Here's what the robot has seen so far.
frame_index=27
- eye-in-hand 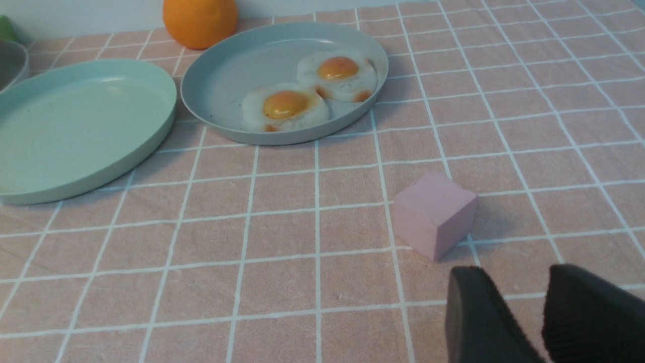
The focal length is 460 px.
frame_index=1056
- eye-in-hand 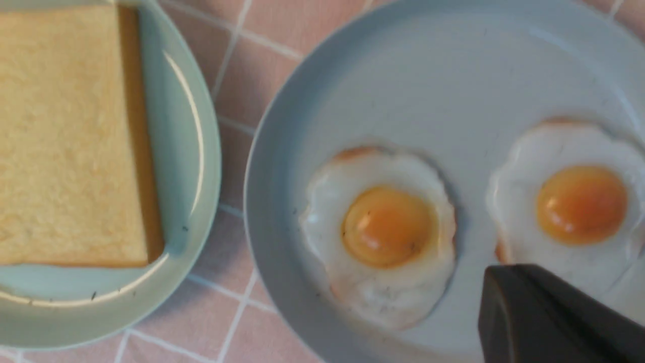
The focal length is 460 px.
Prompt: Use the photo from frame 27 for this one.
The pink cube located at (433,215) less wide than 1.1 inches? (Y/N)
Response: N

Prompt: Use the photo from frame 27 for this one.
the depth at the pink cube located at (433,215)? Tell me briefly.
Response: 9.9 inches or so.

